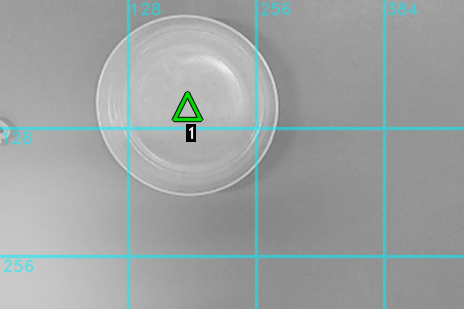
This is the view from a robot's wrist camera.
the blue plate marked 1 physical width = 19.8 centimeters.
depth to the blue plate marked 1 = 61.1 centimeters.
